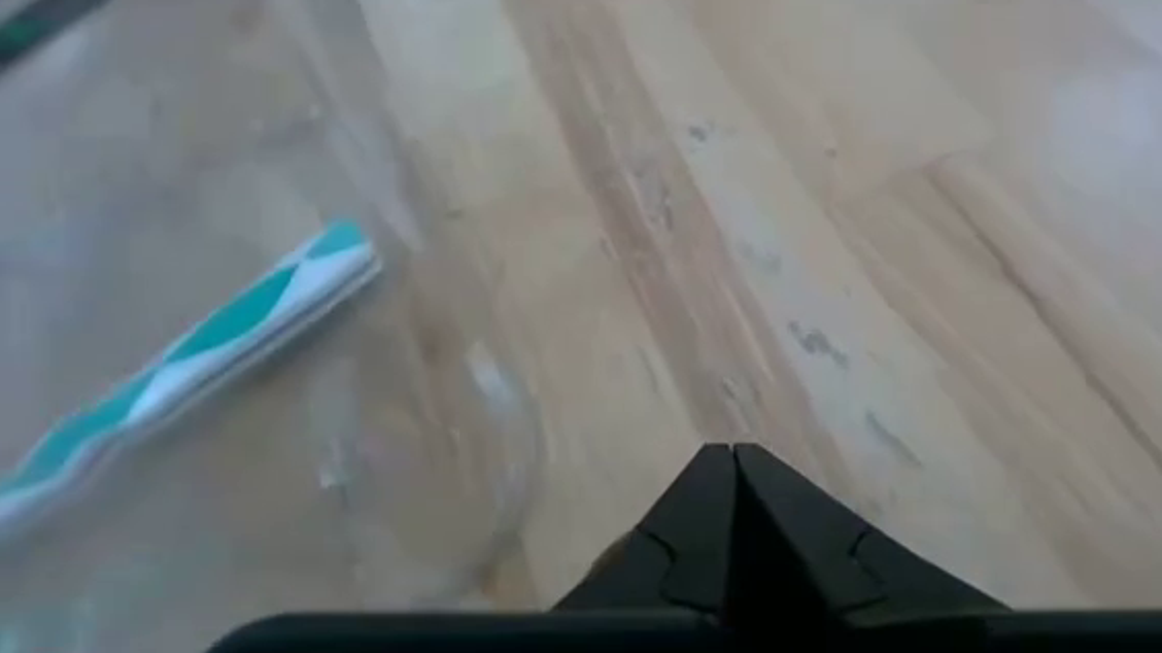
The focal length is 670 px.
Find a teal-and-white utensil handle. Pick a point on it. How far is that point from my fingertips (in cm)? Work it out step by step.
Where the fingertips would meet: at (724, 465), depth: about 11.0 cm
Teal-and-white utensil handle: at (324, 270), depth: about 15.3 cm
Forward = object depth - fingertip depth = 15.3 - 11.0 = 4.3 cm
Right of the fingertips: about -8.8 cm
Down from the fingertips: about -3.7 cm
Straight-line distance = sqrt(forward^2 + right^2 + down^2) = sqrt(4.3^2 + (-8.8)^2 + (-3.7)^2) = 10.5 cm
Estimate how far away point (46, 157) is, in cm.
20.0
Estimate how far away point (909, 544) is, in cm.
11.3
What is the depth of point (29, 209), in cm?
18.9
